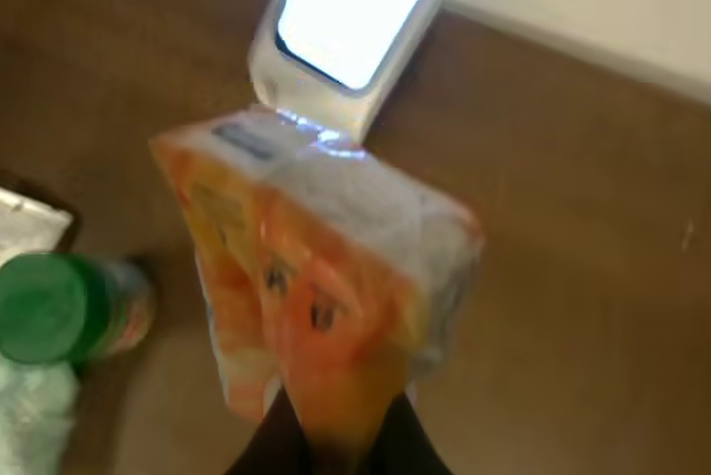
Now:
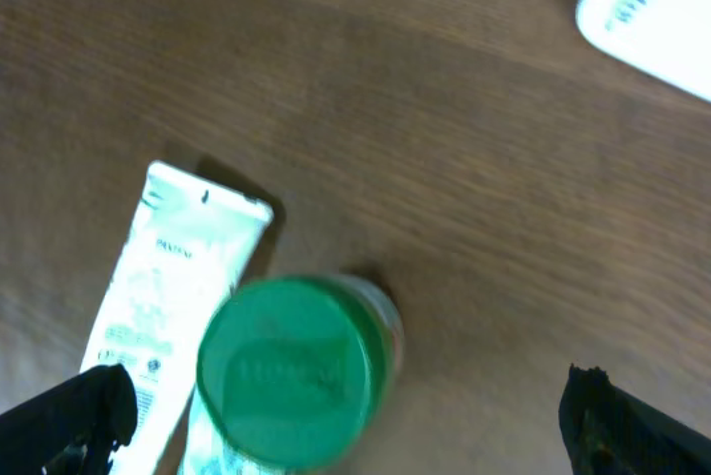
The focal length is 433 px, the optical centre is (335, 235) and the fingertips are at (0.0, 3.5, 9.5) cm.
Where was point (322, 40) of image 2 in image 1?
[110, 104]
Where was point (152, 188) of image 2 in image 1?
out of view
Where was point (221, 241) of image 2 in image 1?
[29, 236]
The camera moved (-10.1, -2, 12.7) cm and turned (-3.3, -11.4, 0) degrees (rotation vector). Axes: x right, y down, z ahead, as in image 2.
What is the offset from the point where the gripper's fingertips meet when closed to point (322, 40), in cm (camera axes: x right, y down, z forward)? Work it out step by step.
Same point in image 1: (110, 104)
Lens distortion: small
Corrected for the turn = (110, 104) rotated by (3.3, 11.4, 0) degrees = (207, 88)
Disparity in x = 207 - 322 = -115 px
Pixels from centre = 207 - 335 = -128 px
Depth = (focal length · move right - pixels from centre · move ahead) / disparity = (433 · (-10.1) - (-128) · 12.7) / (-115) = (-4373.3 - (-1625.6)) / (-115) = -2747.7 / (-115) = 23.9 cm
Right of the camera = (x - centre x) · depth / focal length = (322 - 335) · 23.9 / 433 = -0.7 cm
Down from the camera = (y - centre y) · depth / focal length = (40 - 235) · 23.9 / 433 = -10.8 cm
Offset = (right, down, depth) - fingertips = (-0.7, -10.8, 23.9) - (0.0, 3.5, 9.5) = (-0.7, -14.3, 14.4) cm
If I closed now, would that point be between the fingertips? no
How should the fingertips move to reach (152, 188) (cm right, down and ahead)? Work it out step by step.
Same point in image 1: out of view, so can't triangulate
Estimated depth ≈ 24.1 cm
Right of the camera = (x - centre x) · depth / focal length = (152 - 335) · 24.1 / 433 = -10.2 cm
Down from the camera = (y - centre y) · depth / focal length = (188 - 235) · 24.1 / 433 = -2.6 cm
Offset = (right, down, depth) - fingertips = (-10.2, -2.6, 24.1) - (0.0, 3.5, 9.5) = (-10.2, -6.1, 14.6) cm
If I closed now, would that point be between the fingertips? no
